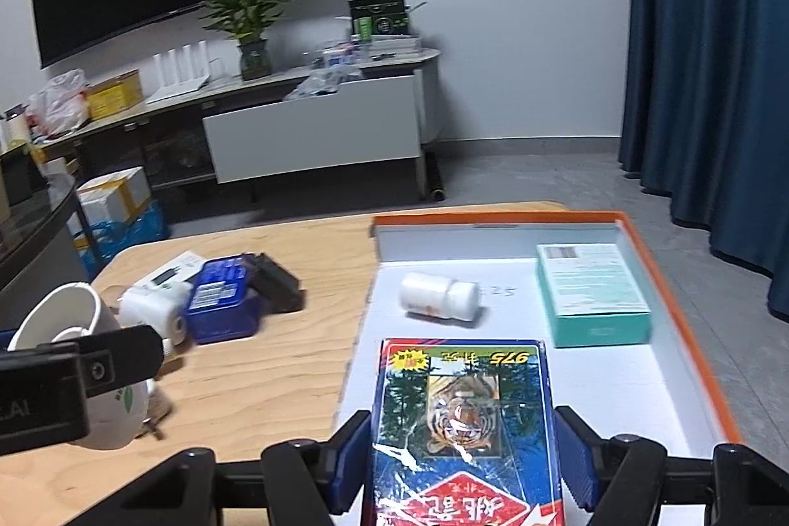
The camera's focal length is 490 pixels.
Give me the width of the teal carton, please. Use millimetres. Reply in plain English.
69 millimetres
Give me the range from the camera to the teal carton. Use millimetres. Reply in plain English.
The camera is 312 millimetres from the teal carton.
